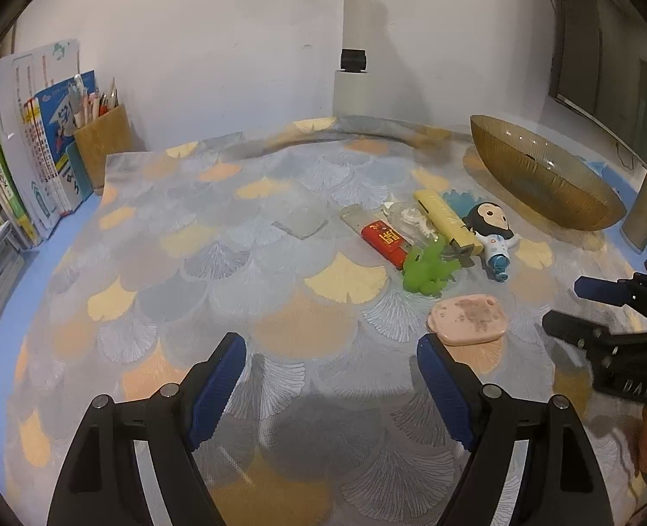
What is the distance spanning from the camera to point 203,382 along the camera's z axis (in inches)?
2.99

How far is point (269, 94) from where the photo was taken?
340 millimetres

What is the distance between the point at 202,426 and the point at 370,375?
3.65 inches

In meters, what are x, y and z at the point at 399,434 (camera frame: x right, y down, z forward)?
(0.037, 0.084, 0.108)

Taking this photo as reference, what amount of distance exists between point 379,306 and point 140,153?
0.38 metres

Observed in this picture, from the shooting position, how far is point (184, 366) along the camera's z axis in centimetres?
13.1

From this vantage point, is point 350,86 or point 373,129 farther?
point 373,129

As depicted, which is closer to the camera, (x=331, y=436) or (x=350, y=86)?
(x=331, y=436)

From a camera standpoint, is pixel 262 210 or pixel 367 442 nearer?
pixel 367 442

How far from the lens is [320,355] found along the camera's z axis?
141 mm

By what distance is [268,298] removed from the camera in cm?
16.8

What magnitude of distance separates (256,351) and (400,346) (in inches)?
3.25

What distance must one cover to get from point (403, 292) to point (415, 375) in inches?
2.33

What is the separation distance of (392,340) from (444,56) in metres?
0.44

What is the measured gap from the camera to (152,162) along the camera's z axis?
11.99 inches

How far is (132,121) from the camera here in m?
0.32

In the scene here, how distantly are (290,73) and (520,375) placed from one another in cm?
44.0

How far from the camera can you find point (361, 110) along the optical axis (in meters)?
0.30

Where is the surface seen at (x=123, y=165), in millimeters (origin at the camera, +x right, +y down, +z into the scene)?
(-291, -143, 288)

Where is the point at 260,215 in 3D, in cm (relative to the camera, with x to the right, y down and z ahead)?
(-5.7, -4.3, 23.3)

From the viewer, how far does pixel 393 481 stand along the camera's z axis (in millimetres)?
90

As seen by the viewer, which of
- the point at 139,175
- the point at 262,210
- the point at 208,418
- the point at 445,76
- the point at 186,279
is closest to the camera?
the point at 208,418

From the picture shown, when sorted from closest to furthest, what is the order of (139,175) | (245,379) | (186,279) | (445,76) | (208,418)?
(208,418)
(245,379)
(186,279)
(139,175)
(445,76)
